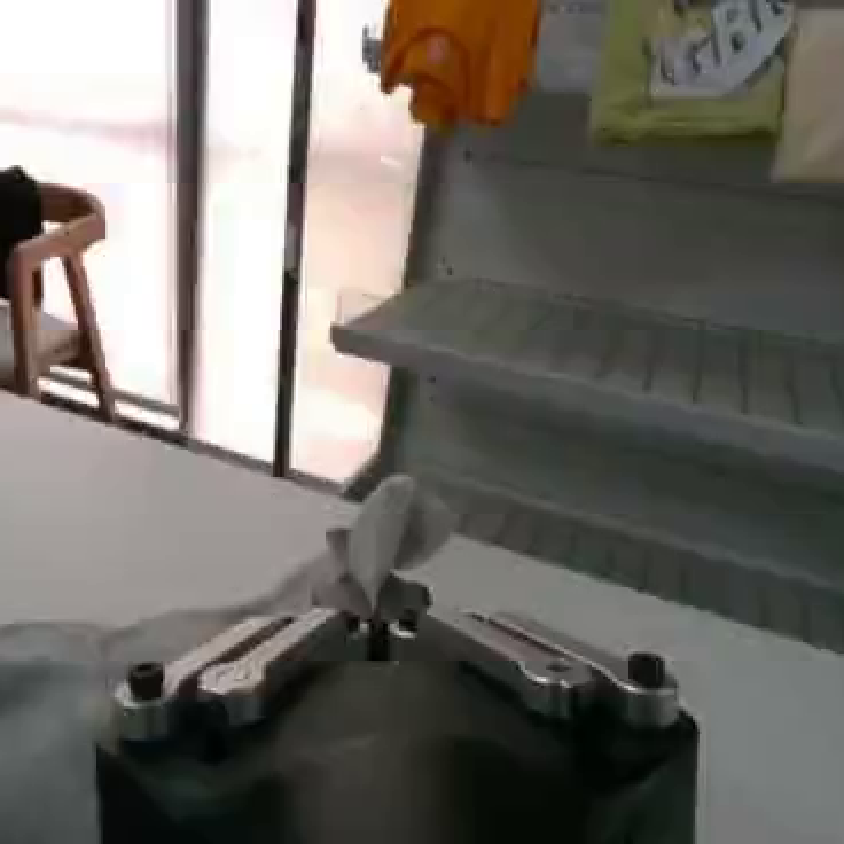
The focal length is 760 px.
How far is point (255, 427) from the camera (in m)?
1.97
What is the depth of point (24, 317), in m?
1.45
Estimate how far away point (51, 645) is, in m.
0.35
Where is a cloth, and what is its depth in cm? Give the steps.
Position in the image: (459, 42)
Edge pixels: (384, 64), (533, 64)
Size in pixels = 533 - 384 = 149 px
Actual size ≈ 17.8 cm
Distance = focal length × actual size / size in pixels = 760 × 17.8 / 149 = 90.8 cm
